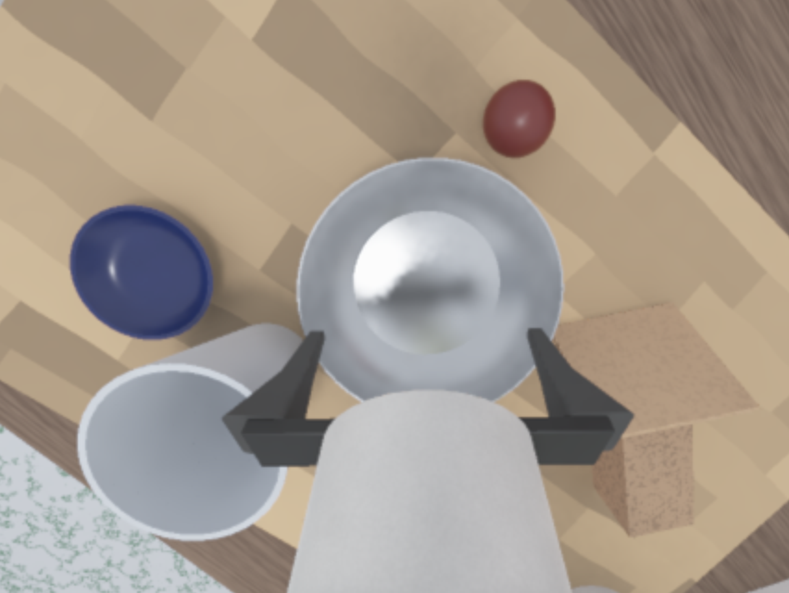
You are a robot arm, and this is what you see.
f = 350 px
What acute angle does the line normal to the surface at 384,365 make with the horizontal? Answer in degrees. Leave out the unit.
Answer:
44
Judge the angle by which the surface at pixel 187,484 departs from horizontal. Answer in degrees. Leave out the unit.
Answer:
82
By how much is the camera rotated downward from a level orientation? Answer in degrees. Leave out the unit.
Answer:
77
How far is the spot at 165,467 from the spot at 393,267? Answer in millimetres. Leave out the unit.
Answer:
162
